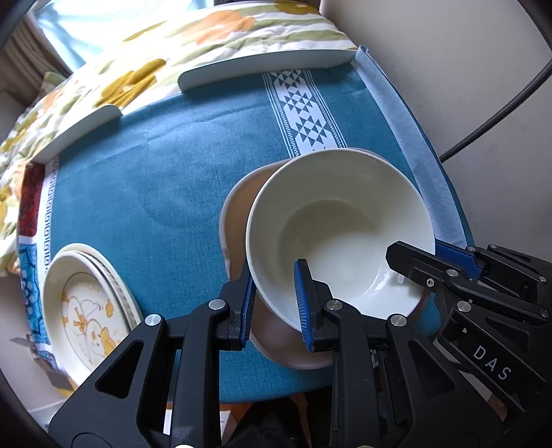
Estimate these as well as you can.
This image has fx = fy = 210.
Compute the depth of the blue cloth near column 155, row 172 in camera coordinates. 20.6 centimeters
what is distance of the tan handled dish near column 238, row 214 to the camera 13.7 centimeters
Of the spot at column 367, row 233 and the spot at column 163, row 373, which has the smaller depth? the spot at column 163, row 373
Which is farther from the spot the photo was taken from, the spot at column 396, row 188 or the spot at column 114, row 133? the spot at column 114, row 133
